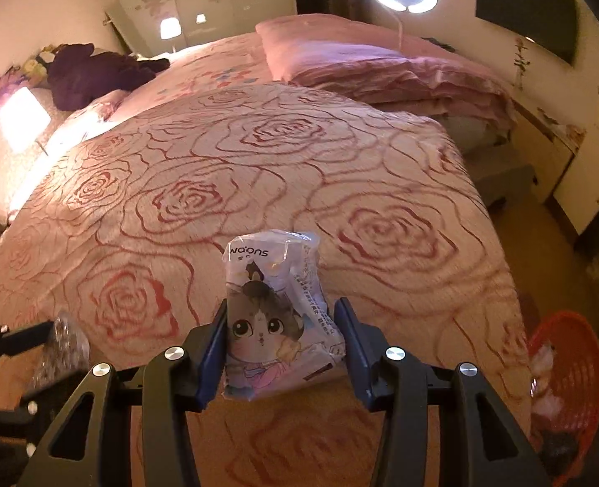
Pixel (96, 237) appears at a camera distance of 0.172 m.
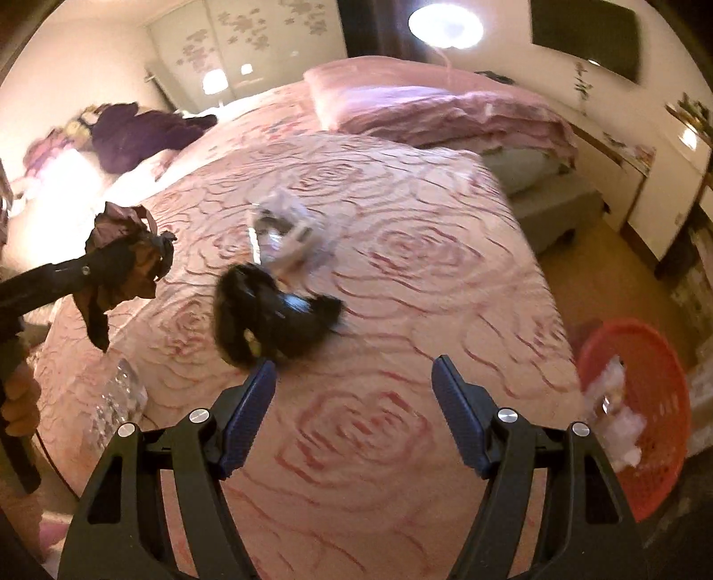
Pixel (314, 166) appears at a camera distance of 0.310 m.
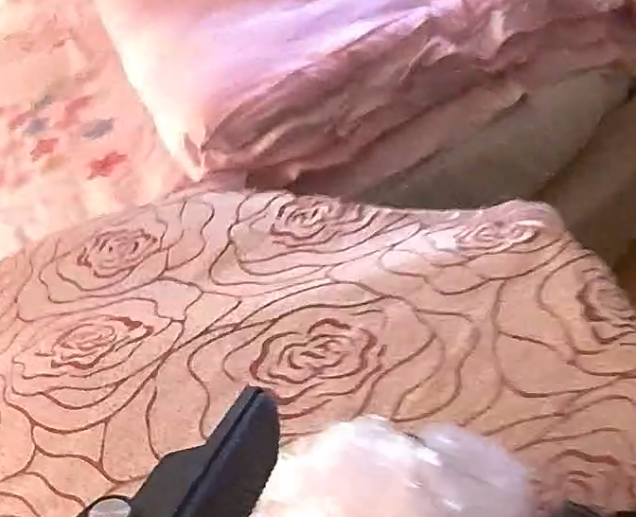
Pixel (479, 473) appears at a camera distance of 0.152 m.
